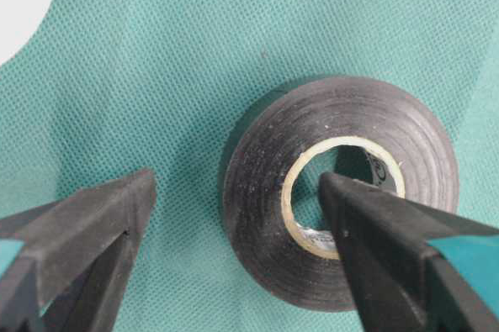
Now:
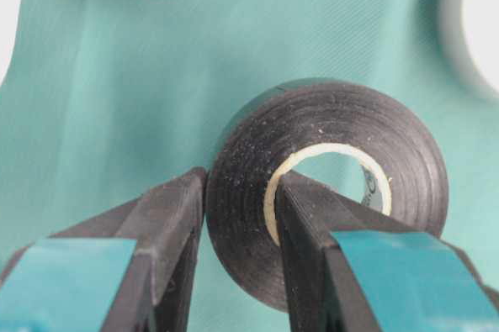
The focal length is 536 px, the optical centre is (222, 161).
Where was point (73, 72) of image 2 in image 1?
[131, 2]
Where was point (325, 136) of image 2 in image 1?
moved
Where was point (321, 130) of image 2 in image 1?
moved
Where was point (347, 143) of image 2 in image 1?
moved
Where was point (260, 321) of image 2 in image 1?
[334, 324]
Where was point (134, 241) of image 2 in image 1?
on the gripper
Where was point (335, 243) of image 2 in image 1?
on the gripper
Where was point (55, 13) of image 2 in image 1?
out of view
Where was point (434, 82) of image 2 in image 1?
out of view
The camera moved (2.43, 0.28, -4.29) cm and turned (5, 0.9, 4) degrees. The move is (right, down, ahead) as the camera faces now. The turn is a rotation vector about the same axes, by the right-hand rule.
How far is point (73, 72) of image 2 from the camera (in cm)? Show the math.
Same point in image 1: (131, 2)
Lens distortion: small
Corrected for the turn = (131, 2) rotated by (-5, -0.9, -4) degrees = (115, 58)
Shift in x = 115 - 73 = 42 px
Pixels from centre = 115 - 222 = -107 px
Depth = (focal length * move right - pixels from centre * move ahead) / shift = (536 * 2.43 - (-107) * (-4.29)) / 42 = (1302.48 - 459.03) / 42 = 843.45 / 42 = 20.1 cm
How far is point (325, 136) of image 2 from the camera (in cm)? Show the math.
Same point in image 1: it moved, so can't triangulate
Depth ~ 13.6 cm
